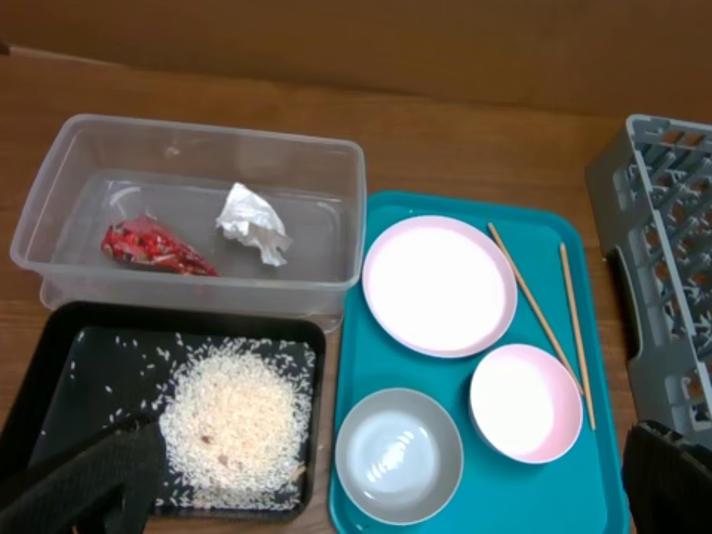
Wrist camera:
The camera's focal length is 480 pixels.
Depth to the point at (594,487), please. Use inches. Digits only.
19.0

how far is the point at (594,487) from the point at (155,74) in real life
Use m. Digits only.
0.768

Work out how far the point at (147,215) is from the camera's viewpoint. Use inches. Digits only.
22.6

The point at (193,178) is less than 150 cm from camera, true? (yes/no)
yes

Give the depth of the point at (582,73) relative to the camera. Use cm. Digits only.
68.8

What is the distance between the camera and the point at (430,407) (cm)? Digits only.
47.5

